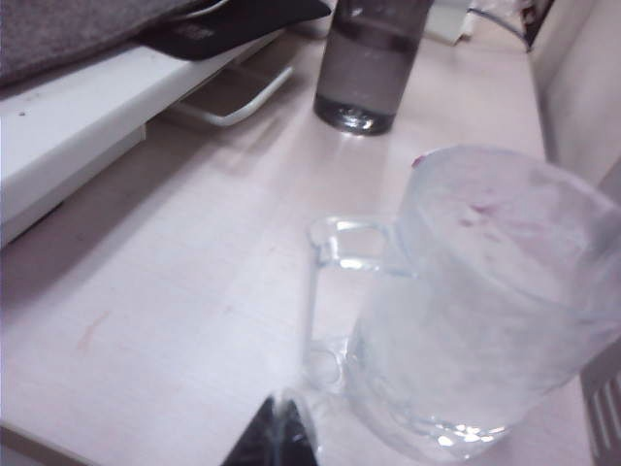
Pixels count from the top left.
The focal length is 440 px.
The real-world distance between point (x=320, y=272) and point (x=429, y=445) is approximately 9.9 centimetres.
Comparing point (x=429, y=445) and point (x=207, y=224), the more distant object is point (x=207, y=224).
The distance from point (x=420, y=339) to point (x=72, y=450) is 12.7 centimetres.
